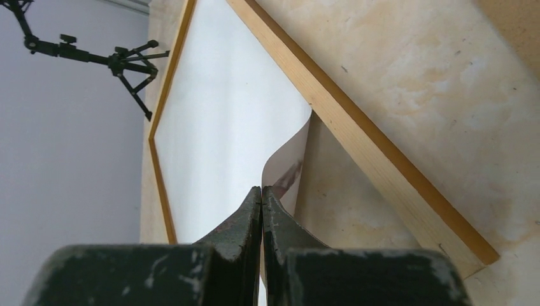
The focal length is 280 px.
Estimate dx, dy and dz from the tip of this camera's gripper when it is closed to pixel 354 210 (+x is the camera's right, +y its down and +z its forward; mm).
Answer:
(55, 13, 18)

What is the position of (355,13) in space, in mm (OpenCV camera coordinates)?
(54, -89, 173)

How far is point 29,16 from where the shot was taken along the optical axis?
578 millimetres

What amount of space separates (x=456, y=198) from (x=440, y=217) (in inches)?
0.76

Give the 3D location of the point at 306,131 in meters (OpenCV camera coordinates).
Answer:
(0.026, -0.017, 0.196)

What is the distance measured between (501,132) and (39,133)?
2.449ft

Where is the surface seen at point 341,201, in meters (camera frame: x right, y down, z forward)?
(0.045, 0.030, 0.175)

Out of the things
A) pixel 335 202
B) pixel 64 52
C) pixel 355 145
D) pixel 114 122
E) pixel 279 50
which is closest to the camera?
pixel 355 145

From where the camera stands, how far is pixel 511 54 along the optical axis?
108 mm

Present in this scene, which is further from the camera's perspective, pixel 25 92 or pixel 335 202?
pixel 25 92

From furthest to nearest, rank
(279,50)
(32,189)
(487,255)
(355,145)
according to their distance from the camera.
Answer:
(32,189) → (279,50) → (355,145) → (487,255)

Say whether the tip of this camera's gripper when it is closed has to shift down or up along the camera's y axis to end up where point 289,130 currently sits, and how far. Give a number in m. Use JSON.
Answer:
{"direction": "up", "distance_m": 0.040}

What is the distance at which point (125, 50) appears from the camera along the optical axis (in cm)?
48.3

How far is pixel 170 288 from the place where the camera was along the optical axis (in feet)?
0.100

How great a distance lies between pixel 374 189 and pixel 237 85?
0.187 m

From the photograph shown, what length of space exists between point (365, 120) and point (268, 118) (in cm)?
10.2

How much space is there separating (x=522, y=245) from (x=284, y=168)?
0.116 metres

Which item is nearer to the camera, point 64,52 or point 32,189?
point 64,52

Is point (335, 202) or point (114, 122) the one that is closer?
point (335, 202)

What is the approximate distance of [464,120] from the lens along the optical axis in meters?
0.121

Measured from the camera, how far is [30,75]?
1.878ft

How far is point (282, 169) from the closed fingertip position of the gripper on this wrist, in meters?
0.030

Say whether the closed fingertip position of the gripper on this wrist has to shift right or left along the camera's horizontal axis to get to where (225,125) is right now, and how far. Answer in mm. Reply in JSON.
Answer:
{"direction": "left", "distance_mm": 47}

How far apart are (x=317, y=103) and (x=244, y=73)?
0.431 feet

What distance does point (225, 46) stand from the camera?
0.318 metres

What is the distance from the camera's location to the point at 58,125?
1.954ft

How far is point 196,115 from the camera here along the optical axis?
14.95 inches
